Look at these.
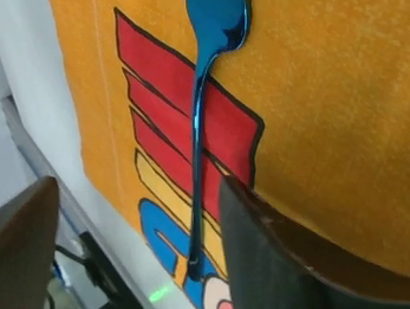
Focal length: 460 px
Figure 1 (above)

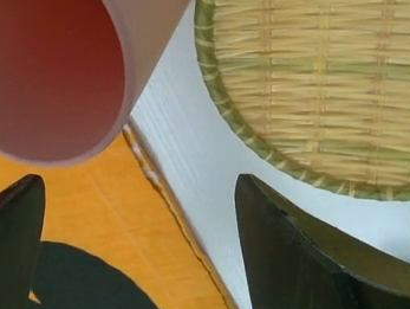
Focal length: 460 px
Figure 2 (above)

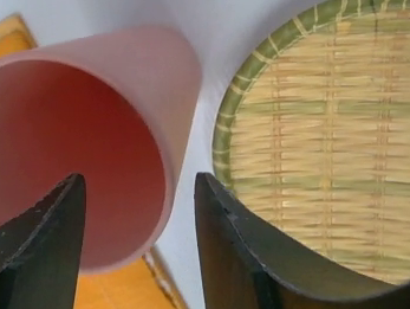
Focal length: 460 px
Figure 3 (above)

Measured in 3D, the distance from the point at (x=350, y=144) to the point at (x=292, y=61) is 2.3 inches.
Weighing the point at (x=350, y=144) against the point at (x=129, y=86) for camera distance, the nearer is the point at (x=129, y=86).
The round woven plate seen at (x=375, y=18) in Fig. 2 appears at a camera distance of 8.6 inches.
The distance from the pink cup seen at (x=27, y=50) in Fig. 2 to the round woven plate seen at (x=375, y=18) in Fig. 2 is 6.2 inches.
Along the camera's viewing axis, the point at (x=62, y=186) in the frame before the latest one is 13.7 inches out.
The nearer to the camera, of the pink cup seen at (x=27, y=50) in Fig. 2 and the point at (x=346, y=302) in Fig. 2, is the point at (x=346, y=302) in Fig. 2.
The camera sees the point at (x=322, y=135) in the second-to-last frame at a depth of 10.0 inches.
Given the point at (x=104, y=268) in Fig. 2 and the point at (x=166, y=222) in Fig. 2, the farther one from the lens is the point at (x=104, y=268) in Fig. 2.
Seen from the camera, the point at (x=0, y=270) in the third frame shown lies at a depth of 2.8 inches.
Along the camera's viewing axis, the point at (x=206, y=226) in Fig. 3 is 4.9 inches out.
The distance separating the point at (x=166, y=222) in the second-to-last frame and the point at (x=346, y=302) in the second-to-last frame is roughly 10.7 inches.
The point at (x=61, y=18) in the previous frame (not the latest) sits 8.1 inches from the camera.
